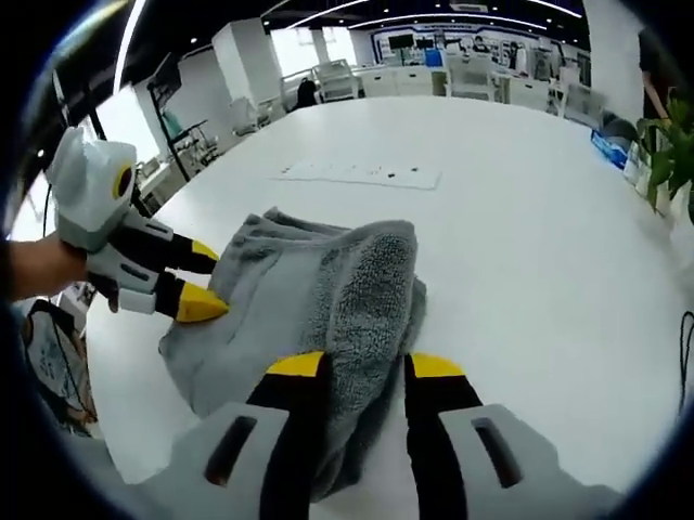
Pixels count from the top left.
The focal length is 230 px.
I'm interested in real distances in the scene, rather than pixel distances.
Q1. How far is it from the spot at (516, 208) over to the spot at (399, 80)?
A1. They're about 105.6 inches apart.

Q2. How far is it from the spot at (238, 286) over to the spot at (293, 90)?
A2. They're about 129.6 inches apart.

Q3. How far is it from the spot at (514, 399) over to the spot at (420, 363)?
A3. They're about 3.4 inches apart.

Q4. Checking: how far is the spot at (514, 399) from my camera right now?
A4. Looks like 3.9 inches.

